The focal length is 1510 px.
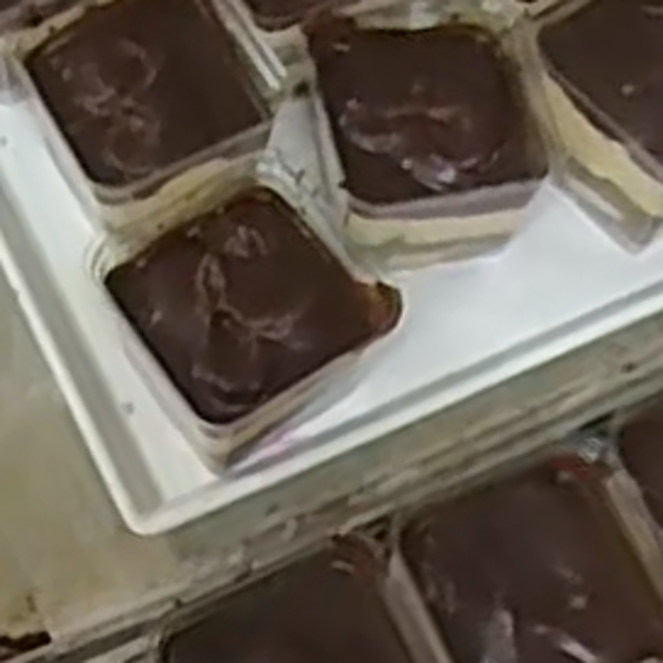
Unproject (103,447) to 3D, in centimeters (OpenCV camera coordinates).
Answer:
(-9.2, 4.6, 60.1)

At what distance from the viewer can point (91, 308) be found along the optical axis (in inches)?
25.24

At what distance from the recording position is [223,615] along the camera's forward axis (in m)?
0.534

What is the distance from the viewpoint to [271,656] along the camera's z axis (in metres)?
0.533

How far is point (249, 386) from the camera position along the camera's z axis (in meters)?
0.556

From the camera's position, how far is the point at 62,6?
1.999 feet

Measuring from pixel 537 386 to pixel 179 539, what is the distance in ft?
0.539

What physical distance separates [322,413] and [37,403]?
116mm

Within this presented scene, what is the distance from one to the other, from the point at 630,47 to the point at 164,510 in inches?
10.45

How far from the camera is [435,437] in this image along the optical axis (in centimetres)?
62.0

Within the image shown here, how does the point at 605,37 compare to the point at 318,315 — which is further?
the point at 605,37

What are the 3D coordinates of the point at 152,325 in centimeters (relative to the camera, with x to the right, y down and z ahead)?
(-6.8, -0.2, 57.3)

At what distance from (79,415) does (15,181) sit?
11.8 centimetres

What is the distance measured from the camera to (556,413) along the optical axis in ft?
2.063

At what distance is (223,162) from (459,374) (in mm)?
134

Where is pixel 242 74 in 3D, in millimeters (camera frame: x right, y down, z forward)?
(-36, -103, 609)

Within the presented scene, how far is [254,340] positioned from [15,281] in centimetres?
12.4

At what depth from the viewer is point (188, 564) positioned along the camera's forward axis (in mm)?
589

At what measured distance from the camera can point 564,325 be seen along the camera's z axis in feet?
2.131
